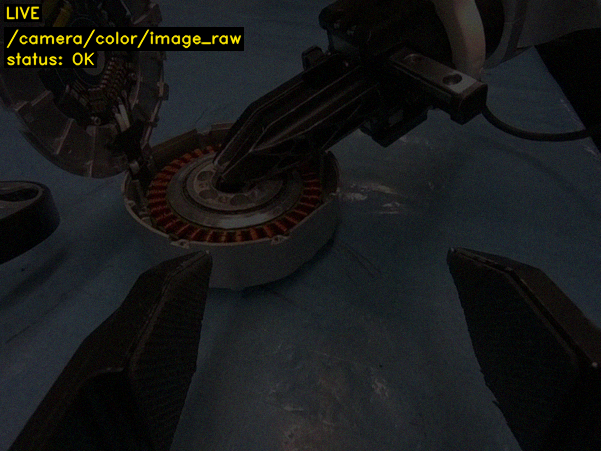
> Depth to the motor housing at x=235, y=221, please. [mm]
137 mm
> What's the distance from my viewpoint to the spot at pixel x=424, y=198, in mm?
197 mm
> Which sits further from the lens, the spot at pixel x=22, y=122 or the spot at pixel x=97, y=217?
the spot at pixel x=97, y=217
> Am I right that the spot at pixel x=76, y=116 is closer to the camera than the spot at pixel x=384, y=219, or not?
yep
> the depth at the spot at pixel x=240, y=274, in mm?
133 mm
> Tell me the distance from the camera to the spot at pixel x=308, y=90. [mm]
146 mm
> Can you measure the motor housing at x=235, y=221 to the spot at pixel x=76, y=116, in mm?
64 mm
